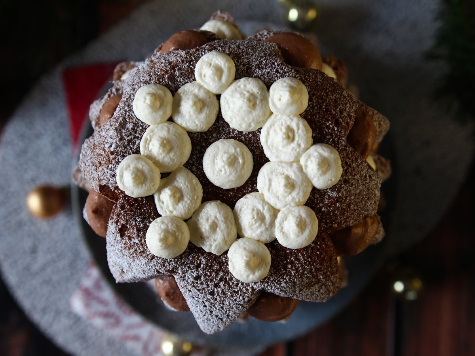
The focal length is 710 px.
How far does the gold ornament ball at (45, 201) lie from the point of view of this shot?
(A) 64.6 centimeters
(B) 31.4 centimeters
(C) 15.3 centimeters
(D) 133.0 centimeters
(A) 64.6 centimeters
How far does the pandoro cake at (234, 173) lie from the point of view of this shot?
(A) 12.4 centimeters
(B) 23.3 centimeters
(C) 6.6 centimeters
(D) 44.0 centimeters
(D) 44.0 centimeters
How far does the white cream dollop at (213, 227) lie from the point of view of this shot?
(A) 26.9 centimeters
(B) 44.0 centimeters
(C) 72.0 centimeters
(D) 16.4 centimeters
(B) 44.0 centimeters
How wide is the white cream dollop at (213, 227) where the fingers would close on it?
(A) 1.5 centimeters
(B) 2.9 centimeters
(B) 2.9 centimeters
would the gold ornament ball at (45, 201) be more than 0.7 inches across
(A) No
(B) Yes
(B) Yes
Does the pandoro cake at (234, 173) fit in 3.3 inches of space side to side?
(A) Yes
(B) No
(B) No
